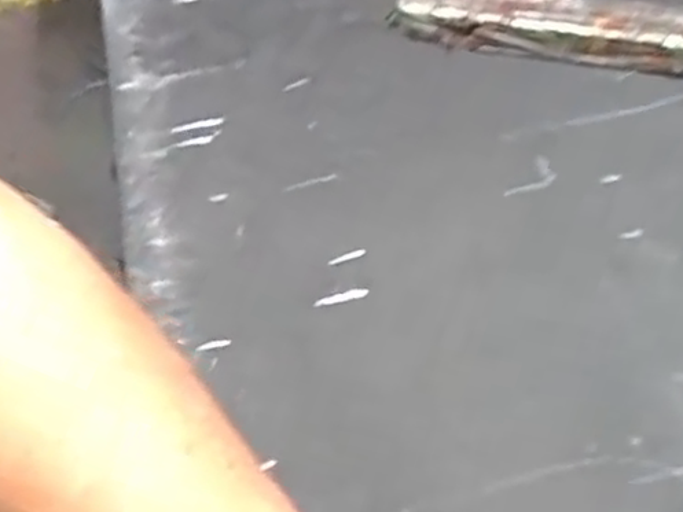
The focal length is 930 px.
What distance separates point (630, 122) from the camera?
60.8 centimetres

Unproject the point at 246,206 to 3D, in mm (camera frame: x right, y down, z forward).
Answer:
(-60, -31, 588)

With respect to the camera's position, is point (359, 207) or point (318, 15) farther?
point (318, 15)

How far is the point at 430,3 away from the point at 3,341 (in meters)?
0.472

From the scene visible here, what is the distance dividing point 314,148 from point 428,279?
5.49 inches

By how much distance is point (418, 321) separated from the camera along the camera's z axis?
0.507 metres

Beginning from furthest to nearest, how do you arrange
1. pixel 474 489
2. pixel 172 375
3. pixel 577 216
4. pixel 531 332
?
pixel 577 216
pixel 531 332
pixel 474 489
pixel 172 375

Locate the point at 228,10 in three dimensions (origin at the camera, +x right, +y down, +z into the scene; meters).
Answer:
(-0.089, -0.195, 0.742)

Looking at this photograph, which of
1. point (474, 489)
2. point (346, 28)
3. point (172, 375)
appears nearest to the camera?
point (172, 375)

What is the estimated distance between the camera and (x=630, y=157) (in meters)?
0.579

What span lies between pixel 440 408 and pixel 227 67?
0.338 m

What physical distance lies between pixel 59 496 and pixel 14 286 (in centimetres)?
6.5

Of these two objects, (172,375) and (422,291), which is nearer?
(172,375)

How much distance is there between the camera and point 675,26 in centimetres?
62.1

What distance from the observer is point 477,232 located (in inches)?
21.53

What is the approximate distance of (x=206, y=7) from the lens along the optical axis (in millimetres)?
749

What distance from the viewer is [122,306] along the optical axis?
305mm

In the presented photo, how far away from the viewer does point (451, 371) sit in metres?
0.486

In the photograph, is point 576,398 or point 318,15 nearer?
point 576,398

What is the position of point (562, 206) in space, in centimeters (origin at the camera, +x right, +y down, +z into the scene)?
(13.4, -3.0, 55.6)

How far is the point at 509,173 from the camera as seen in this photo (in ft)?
1.893

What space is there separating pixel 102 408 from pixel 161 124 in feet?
1.326

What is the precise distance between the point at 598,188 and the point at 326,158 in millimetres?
174
